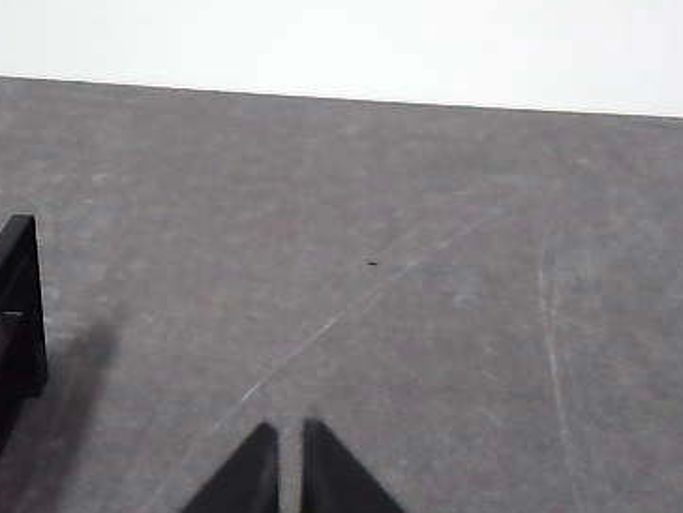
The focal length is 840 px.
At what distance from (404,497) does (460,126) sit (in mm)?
430

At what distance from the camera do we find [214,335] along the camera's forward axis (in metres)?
0.39

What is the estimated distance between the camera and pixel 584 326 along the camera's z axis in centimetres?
43.5

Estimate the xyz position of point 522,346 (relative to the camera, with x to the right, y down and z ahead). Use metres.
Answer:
(0.086, 0.043, 0.412)

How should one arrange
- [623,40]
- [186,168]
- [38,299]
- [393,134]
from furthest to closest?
[623,40] > [393,134] > [186,168] > [38,299]

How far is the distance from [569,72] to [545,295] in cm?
33.1

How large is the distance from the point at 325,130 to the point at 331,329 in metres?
0.28

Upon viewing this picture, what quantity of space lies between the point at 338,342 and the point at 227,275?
0.08 m

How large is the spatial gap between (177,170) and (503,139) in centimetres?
26.5

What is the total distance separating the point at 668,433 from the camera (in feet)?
1.20

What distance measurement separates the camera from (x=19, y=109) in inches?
24.77

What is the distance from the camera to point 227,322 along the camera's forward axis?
404 mm

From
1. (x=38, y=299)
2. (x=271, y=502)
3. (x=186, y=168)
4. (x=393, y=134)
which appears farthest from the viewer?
(x=393, y=134)

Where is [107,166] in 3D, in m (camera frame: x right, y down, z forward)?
(-0.156, -0.060, 0.555)

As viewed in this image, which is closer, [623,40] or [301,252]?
[301,252]

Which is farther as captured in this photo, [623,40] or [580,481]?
[623,40]

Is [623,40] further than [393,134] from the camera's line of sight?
Yes

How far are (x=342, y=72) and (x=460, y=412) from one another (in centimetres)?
42.0

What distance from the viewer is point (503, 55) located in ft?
2.35

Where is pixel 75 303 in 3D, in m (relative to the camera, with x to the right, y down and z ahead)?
(-0.129, 0.023, 0.405)

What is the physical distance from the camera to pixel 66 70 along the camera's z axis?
70.3cm

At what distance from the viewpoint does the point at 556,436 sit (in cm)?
35.5

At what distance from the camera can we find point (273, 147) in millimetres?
611
